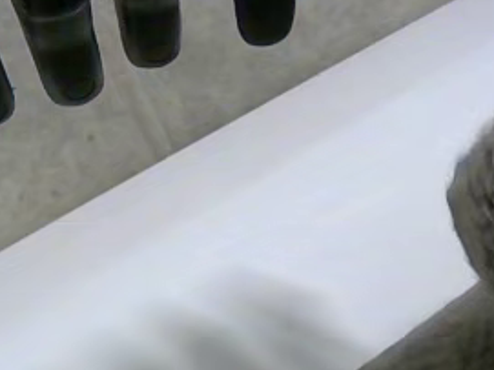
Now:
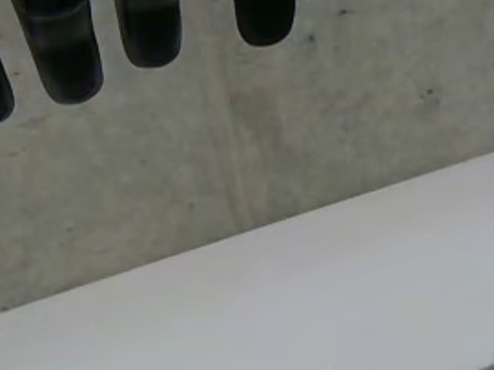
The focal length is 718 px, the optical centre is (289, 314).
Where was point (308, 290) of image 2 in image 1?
[280, 198]
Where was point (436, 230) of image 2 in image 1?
[416, 93]
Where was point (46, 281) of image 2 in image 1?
out of view
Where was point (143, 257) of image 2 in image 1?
[43, 215]
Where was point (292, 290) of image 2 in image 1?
[258, 203]
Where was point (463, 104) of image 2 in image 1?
out of view
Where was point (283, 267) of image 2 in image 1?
[233, 180]
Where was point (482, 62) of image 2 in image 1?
out of view
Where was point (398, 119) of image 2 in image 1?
out of view
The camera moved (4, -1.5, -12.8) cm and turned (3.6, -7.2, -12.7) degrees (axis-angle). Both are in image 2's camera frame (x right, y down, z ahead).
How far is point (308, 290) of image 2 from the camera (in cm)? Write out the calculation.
Match in image 1: (280, 198)
Lens distortion: small
With the camera's turn undone = (280, 198) rotated by (-3.6, 7.2, 12.7) degrees = (390, 254)
Parallax in x = 390 − 308 = 82 px
Pixels from centre = 390 − 289 = 101 px
Depth = (focal length × move right − pixels from centre × move ahead) / parallax = (718 × 4 − 101 × (-12.8)) / 82 = (2872 − (-1292.8)) / 82 = 4164.8 / 82 = 50.8 cm
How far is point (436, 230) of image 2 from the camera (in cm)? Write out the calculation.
Match in image 1: (416, 93)
Lens distortion: small
With the camera's turn undone = (416, 93) rotated by (-3.6, 7.2, 12.7) degrees = (550, 178)
Parallax in x = 550 − 436 = 114 px
Pixels from centre = 550 − 289 = 261 px
Depth = (focal length × move right − pixels from centre × move ahead) / parallax = (718 × 4 − 261 × (-12.8)) / 114 = (2872 − (-3340.8)) / 114 = 6212.8 / 114 = 54.5 cm
